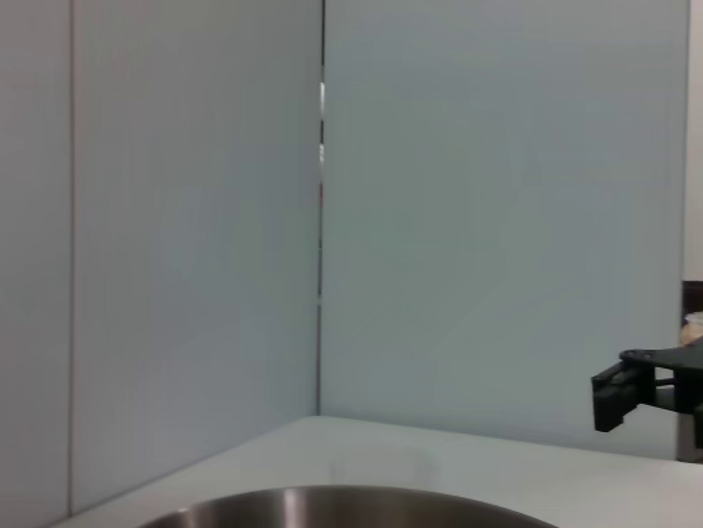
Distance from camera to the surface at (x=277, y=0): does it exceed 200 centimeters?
no
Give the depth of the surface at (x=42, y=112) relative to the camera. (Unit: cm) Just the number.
59.9
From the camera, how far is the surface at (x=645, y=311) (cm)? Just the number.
83.3
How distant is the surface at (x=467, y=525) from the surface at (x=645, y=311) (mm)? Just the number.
485
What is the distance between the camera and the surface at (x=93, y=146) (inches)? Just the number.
25.5
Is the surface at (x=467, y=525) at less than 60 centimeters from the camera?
yes
